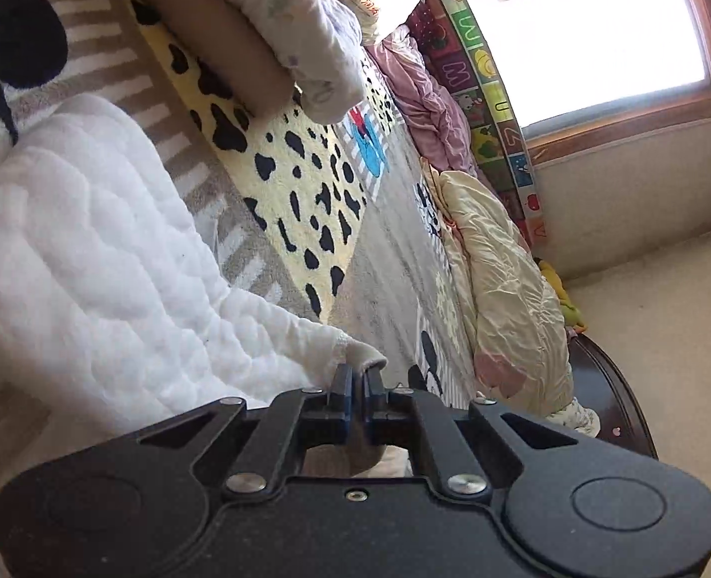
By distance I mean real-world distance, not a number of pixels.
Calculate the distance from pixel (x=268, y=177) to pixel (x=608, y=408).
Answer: roughly 56.6 in
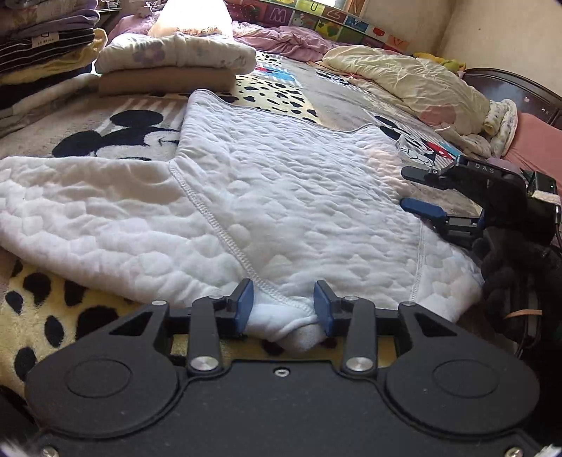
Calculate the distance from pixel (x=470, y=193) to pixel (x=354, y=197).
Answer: roughly 5.1 in
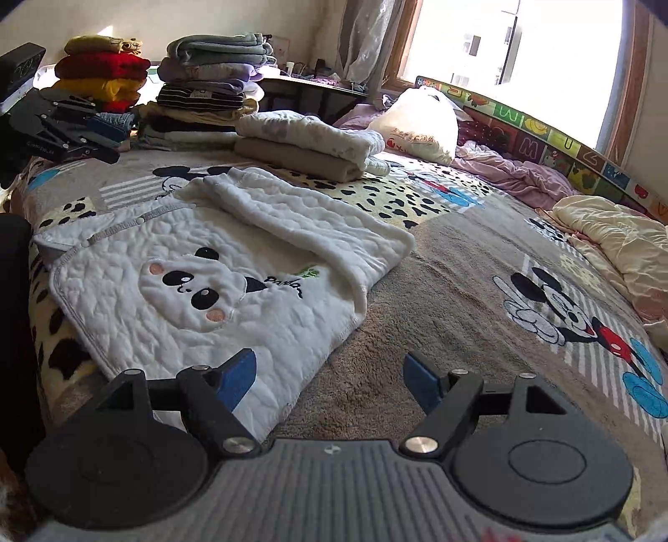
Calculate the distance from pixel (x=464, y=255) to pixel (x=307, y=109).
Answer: roughly 83.3 in
